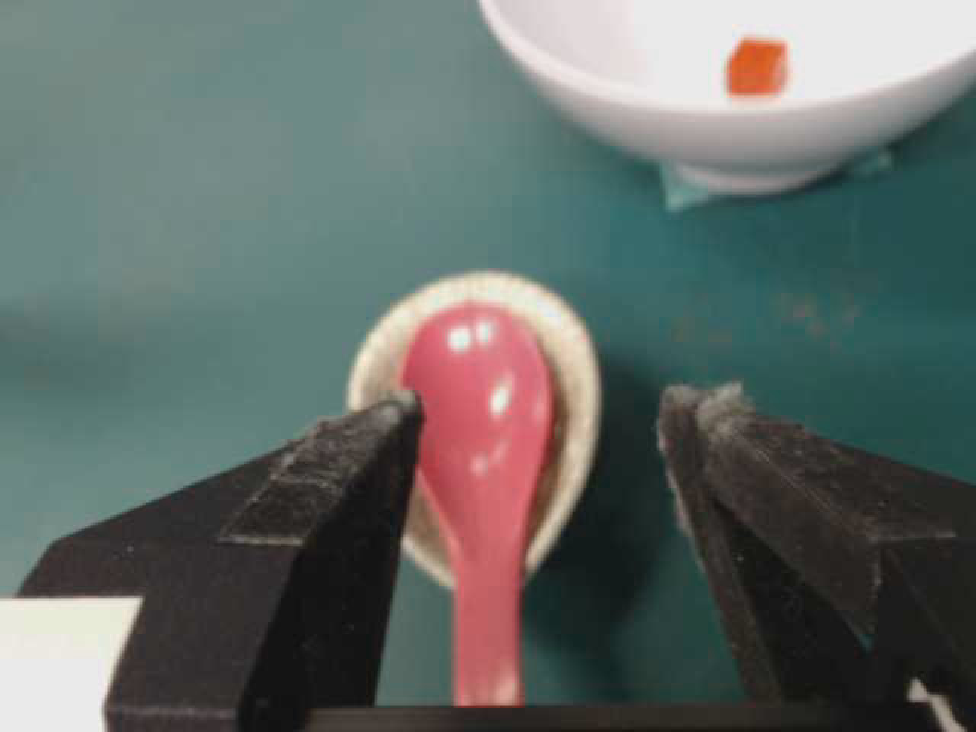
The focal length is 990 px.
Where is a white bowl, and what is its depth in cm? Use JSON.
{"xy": [632, 69], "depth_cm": 31.6}
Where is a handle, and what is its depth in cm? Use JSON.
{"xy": [485, 580], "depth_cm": 20.7}
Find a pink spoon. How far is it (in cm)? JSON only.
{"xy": [476, 369], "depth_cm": 25.6}
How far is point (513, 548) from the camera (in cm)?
21.4
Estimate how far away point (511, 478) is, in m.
0.234
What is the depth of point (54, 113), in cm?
42.0
